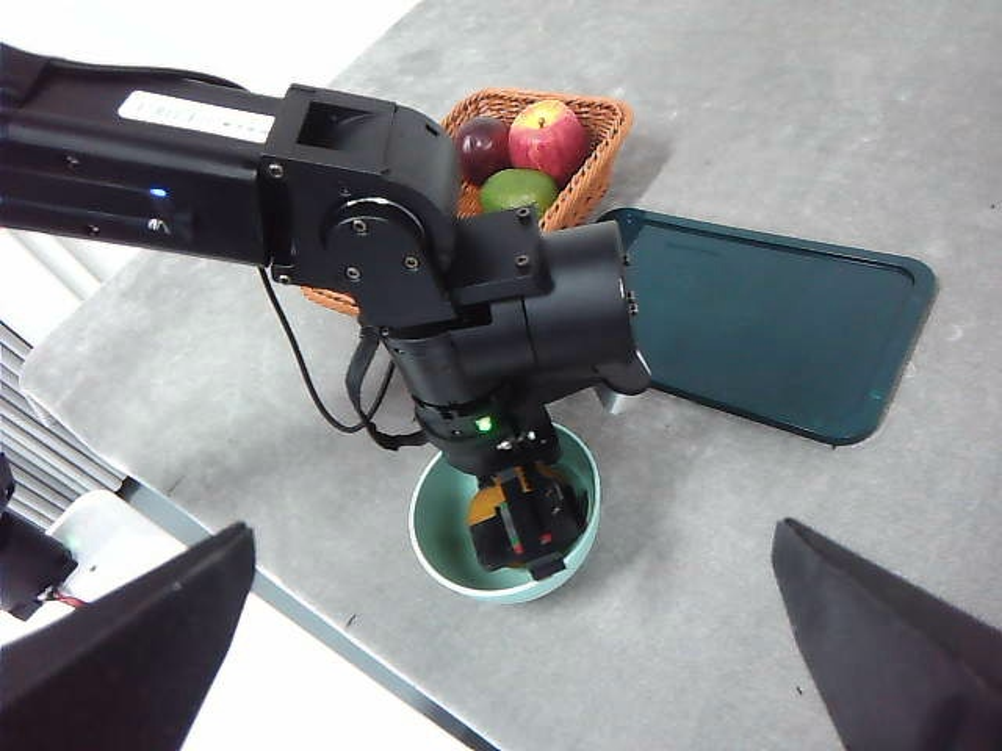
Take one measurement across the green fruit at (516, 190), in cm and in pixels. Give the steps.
Real size ~ 6.7 cm
Opposite edges: (481, 189), (556, 193)
Apparent size = sqrt((556 - 481)**2 + (193 - 189)**2) = 75 px
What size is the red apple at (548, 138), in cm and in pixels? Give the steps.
Real size ~ 6.9 cm
Opposite edges: (514, 124), (586, 154)
Apparent size = sqrt((586 - 514)**2 + (154 - 124)**2) = 78 px
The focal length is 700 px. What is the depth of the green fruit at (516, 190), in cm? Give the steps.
Depth = focal length * real size / apparent size = 700 * 6.7 / 75 = 62.5 cm
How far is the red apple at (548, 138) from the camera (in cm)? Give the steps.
Depth = focal length * real size / apparent size = 700 * 6.9 / 78 = 61.9 cm
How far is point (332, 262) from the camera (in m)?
0.271
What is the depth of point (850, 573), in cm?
9.9
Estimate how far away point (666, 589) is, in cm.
42.1
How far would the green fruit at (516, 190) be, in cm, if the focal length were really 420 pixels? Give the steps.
Depth = focal length * real size / apparent size = 420 * 6.7 / 75 = 37.5 cm
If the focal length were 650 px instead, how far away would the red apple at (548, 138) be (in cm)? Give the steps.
Depth = focal length * real size / apparent size = 650 * 6.9 / 78 = 57.5 cm
